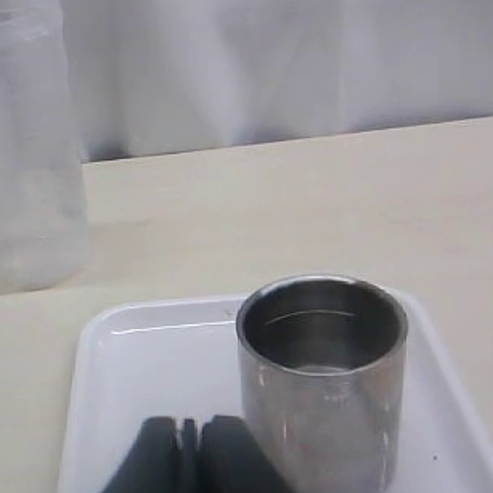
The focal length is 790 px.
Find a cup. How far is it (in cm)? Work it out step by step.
Pixel: (321, 392)
Edge pixels: (243, 397), (402, 397)
Size in pixels = 402 − 243 = 159 px
True size ≈ 6.6 cm
Distance = focal length × true size / size in pixels = 790 × 6.6 / 159 = 32.8 cm
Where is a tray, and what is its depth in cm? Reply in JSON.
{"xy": [464, 480], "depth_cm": 34.6}
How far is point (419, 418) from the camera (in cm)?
38.1
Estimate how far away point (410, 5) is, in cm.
63.7
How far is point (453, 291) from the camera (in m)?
0.471
